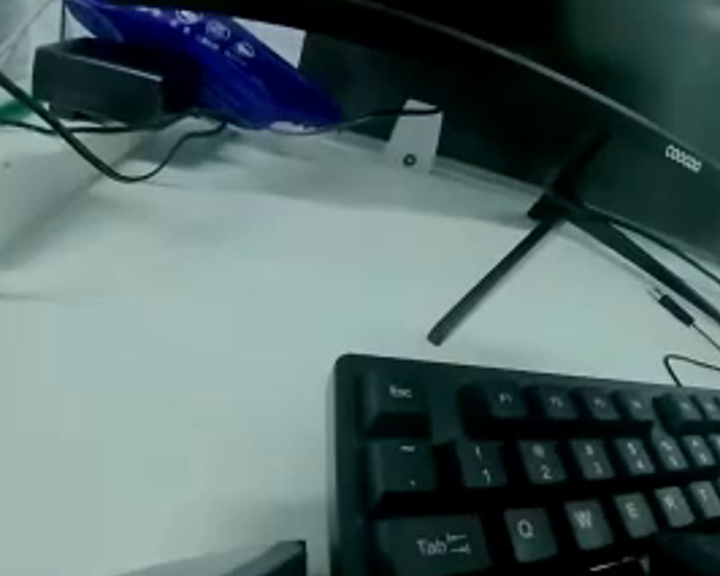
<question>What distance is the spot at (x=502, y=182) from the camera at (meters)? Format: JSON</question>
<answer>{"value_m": 0.365}</answer>
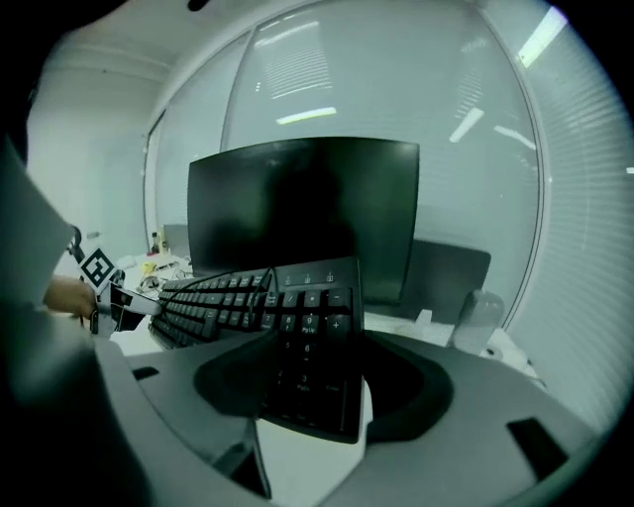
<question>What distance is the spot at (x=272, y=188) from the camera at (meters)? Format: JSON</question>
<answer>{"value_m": 0.299}</answer>
